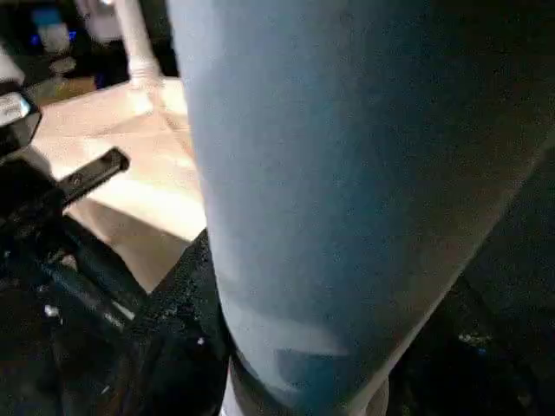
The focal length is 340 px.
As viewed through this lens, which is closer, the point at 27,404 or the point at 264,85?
the point at 264,85

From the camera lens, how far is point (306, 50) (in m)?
0.037

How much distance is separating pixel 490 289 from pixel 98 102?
528mm

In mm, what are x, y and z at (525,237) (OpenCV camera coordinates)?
(189, 20, 259)

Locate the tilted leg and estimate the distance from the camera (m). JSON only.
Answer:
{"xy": [329, 191], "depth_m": 0.046}

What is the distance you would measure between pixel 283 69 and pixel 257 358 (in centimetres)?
5.8

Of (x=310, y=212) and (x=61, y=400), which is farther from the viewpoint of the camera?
(x=61, y=400)

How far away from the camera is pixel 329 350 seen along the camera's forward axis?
0.065m

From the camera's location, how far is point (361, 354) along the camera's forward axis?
66 mm

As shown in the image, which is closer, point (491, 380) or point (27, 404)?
point (491, 380)

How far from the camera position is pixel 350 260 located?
5.1cm

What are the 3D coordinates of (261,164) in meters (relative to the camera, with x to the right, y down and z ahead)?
(-0.002, -0.006, 0.047)

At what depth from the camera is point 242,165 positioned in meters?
0.049

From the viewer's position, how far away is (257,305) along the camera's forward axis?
0.064 metres

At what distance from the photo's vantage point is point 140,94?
0.545m

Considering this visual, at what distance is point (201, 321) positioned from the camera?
0.070 m

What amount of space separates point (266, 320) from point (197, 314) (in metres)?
0.015
